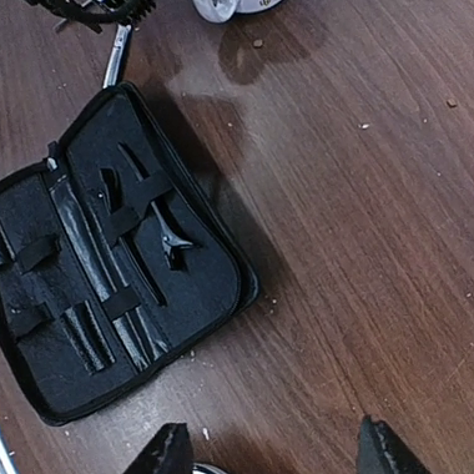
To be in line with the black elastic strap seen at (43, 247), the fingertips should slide 18.7 centimetres to the left.
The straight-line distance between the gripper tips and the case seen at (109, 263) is 25.8 centimetres.
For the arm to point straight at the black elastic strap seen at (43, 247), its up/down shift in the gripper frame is 6.2 centimetres down.
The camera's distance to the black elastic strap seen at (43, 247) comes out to 31.5 centimetres.
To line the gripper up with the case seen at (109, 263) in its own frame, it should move 12.7 centimetres to the left and 7.3 centimetres down.
